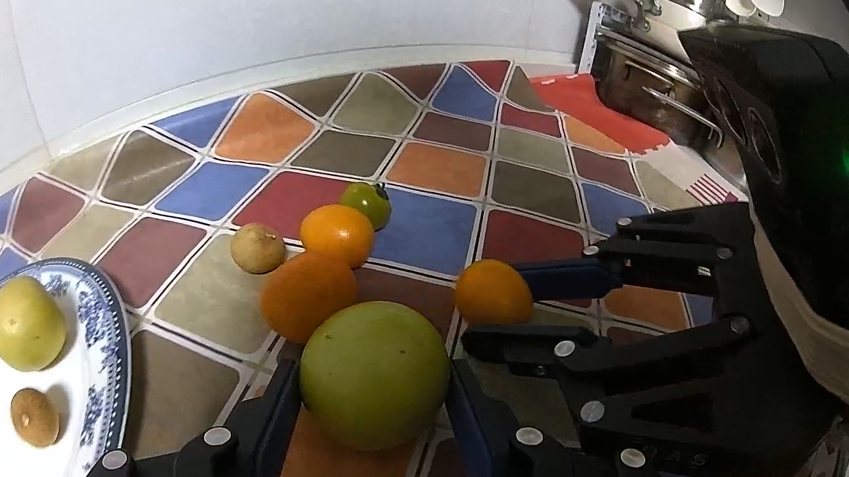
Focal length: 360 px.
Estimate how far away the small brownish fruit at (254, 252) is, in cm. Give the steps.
Physical size ~ 2.6 cm
Opposite edges: (240, 267), (276, 231)
Apparent size = sqrt((276 - 240)**2 + (267 - 231)**2) = 51 px
Depth = focal length * physical size / apparent size = 360 * 2.6 / 51 = 18.4 cm
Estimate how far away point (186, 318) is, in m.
0.165
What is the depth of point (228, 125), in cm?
27.4
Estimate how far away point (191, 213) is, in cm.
22.5
